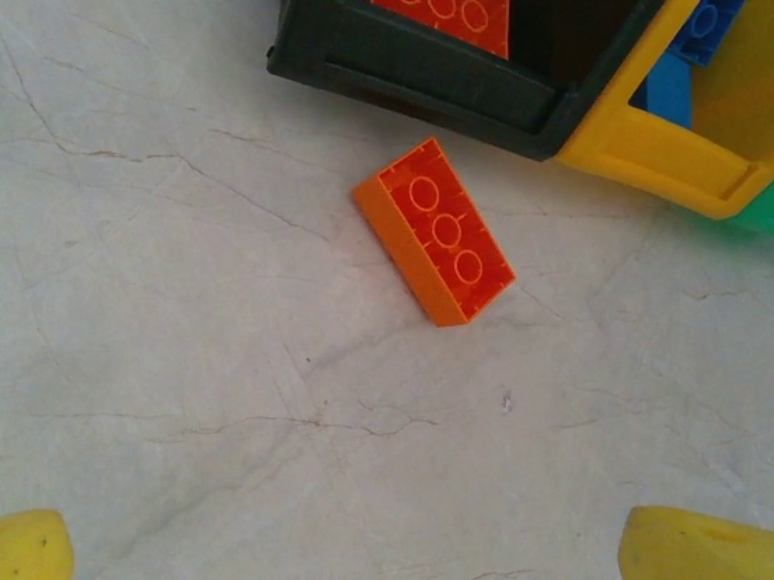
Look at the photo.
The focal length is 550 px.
### Is the gripper pointing at the loose lego at x=435, y=230 tightly enough, meaning within 2 centimeters?
no

### I want to know how far the loose lego at x=435, y=230 is from the camera. Report lengths in cm. Digits only.
20.9

